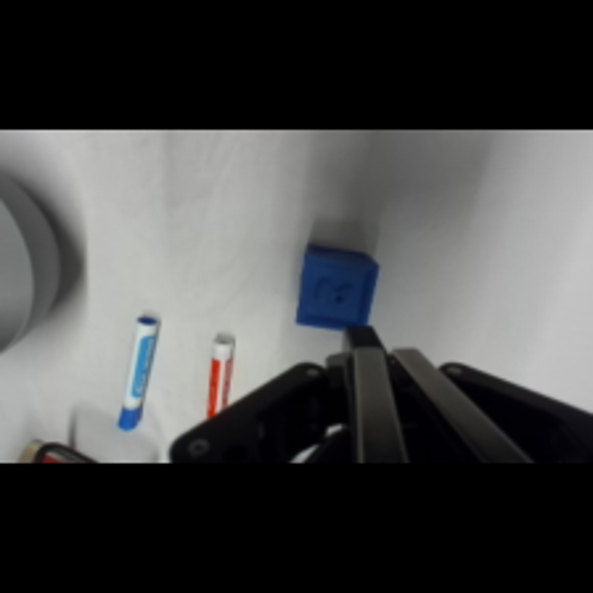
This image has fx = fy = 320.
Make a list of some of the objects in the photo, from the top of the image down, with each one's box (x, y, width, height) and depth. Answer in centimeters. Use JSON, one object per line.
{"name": "gray round container", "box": [0, 175, 61, 177], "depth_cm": 21.9}
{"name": "blue cube", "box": [296, 246, 83, 85], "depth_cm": 23.0}
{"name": "blue marker", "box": [119, 318, 40, 114], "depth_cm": 28.8}
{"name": "red marker", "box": [206, 334, 30, 84], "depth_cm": 28.9}

